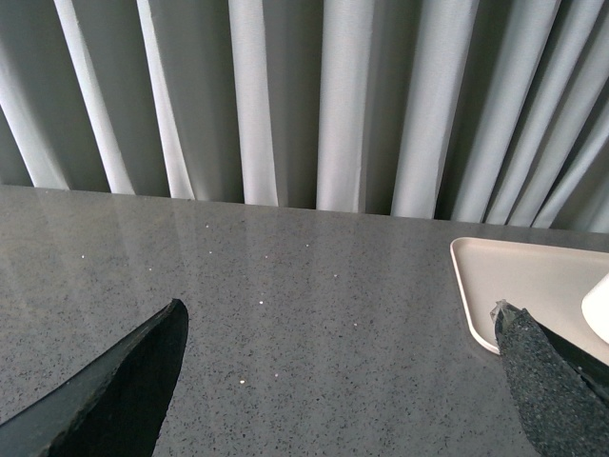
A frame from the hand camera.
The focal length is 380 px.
- If I'm looking through this camera, how far away is point x=123, y=141?
A: 38.4 inches
B: 25.1 inches
C: 16.4 inches
D: 58.8 inches
- B
- If I'm looking through this camera, how far away is point x=583, y=322?
A: 17.3 inches
B: 35.3 inches
- A
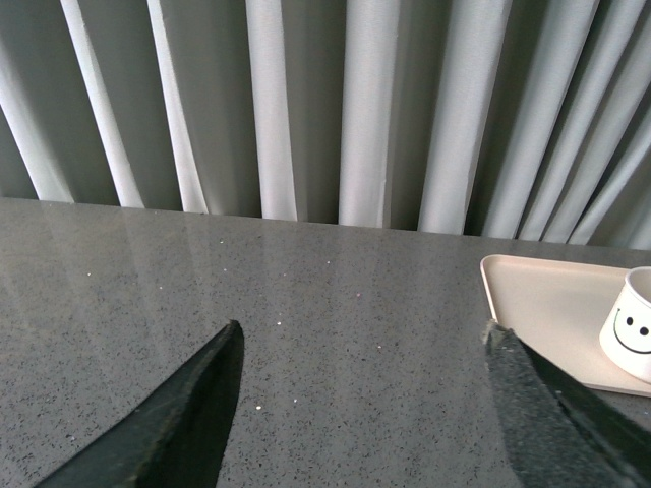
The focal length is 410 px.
- If I'm looking through this camera, how far away is point x=232, y=342?
A: 3.6 inches
B: 5.7 inches
- A
- If I'm looking through this camera, how far away is point x=184, y=166?
A: 25.0 inches
B: 11.7 inches
- A
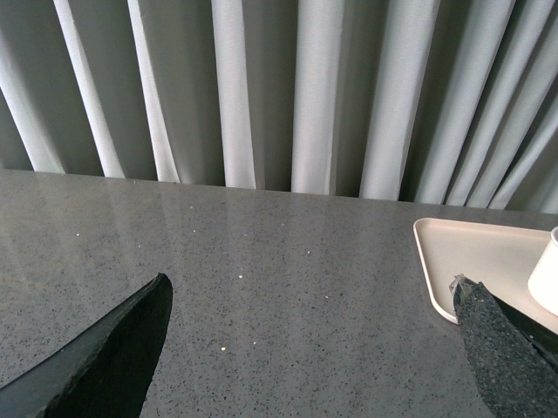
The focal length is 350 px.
- If I'm looking through this camera, how far away is point x=553, y=337?
A: 1.1 inches
B: 1.8 inches
C: 2.9 inches
- C
- If I'm looking through this camera, how far away is point x=268, y=33?
A: 21.0 inches
B: 12.3 inches
- A
